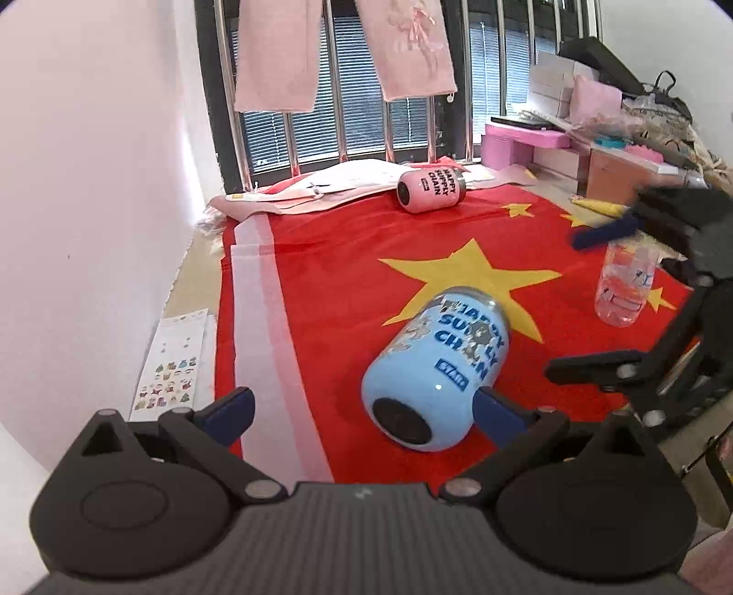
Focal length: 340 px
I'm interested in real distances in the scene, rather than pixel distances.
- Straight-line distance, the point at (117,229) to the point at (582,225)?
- 0.744 metres
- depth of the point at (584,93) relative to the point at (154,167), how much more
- 0.179 metres
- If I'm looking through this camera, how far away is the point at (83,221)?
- 0.243 metres
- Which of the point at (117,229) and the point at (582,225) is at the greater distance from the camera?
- the point at (582,225)
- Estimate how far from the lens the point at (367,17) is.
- 0.600 metres
